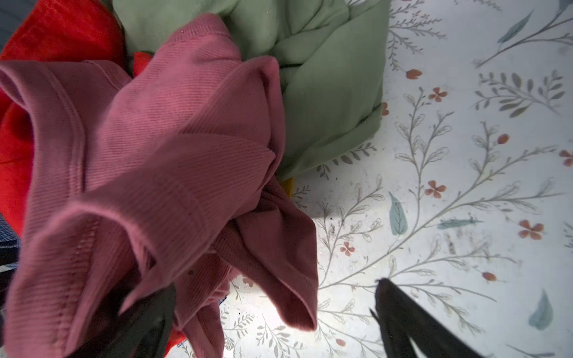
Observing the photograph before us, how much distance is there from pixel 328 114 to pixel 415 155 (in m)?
0.09

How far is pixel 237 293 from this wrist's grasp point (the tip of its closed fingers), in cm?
15.5

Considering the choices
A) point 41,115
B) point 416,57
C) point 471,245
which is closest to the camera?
point 41,115

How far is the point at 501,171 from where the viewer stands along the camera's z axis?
0.504 ft

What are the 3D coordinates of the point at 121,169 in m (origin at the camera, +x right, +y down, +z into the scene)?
(-0.086, -0.003, 0.112)

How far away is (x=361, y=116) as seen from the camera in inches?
6.18

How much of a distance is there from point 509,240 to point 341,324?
0.15m

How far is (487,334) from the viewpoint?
150 millimetres

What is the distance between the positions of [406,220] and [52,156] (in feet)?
0.81

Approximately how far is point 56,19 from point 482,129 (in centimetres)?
32.7

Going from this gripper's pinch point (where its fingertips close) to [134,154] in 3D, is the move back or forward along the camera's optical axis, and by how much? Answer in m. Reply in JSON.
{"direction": "forward", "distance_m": 0.018}

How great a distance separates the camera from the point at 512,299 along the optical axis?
14.7 centimetres

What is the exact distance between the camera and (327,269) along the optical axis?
0.19 metres

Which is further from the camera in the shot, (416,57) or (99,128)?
(416,57)

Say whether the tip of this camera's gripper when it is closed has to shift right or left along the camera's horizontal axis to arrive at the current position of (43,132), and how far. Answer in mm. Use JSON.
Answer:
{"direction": "left", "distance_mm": 125}

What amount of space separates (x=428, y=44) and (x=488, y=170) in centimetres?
11.1

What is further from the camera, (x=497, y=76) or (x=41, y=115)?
(x=497, y=76)

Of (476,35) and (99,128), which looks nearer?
(99,128)

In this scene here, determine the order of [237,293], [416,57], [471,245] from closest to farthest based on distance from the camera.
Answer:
[471,245], [416,57], [237,293]

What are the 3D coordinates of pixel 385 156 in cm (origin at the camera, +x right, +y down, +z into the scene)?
(9.8, -1.5, 18.3)

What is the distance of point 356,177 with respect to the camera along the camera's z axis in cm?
19.0

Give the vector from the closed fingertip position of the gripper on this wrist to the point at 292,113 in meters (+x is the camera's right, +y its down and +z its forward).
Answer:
(0.013, -0.096, 0.068)

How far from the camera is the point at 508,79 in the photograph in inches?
6.13

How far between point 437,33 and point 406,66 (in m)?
0.03

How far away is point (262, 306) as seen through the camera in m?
0.21

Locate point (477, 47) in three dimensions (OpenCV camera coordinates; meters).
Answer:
(0.164, -0.097, 0.164)

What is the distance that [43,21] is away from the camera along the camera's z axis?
0.14 m
